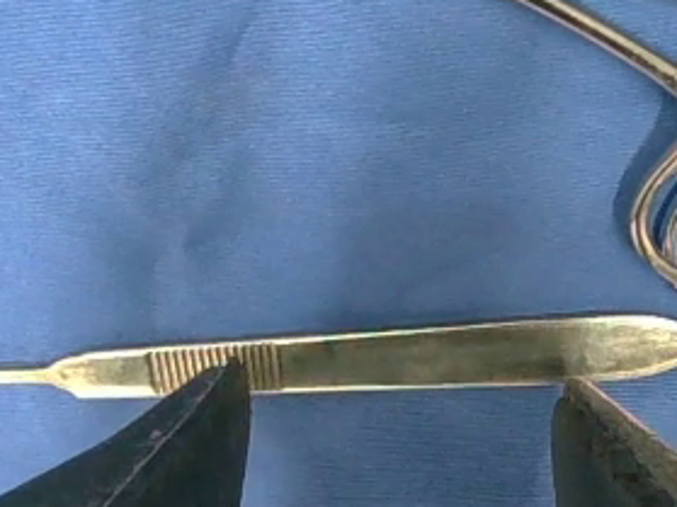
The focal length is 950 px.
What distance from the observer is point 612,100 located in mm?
128

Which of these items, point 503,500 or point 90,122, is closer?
point 90,122

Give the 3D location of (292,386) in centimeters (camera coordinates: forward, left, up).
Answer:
(15.6, 0.7, -2.2)

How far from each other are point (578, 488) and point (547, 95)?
0.175 ft

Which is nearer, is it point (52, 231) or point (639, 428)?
point (639, 428)

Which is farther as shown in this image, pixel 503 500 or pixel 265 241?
pixel 503 500

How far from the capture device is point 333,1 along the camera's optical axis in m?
0.12

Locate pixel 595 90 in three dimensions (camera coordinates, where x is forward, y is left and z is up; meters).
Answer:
(0.128, -0.035, 0.022)

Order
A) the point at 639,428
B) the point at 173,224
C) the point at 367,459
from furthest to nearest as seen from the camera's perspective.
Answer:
the point at 367,459
the point at 173,224
the point at 639,428

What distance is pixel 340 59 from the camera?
0.13 m

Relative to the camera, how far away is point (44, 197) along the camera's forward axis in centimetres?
14.2

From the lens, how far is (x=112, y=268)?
0.15 meters

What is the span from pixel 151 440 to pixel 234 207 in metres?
0.04

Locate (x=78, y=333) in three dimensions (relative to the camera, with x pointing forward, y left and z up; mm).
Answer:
(154, 41, -13)

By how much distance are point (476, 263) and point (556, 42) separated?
0.04 meters

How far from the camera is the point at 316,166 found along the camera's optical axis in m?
0.14

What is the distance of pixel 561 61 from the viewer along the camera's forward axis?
0.13 m

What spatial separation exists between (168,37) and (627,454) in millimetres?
78

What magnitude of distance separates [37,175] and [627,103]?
3.30 inches

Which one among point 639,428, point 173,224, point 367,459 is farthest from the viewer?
point 367,459

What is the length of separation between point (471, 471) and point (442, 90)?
70 mm

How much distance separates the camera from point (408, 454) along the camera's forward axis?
0.16 m

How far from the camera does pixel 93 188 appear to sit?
0.14 meters
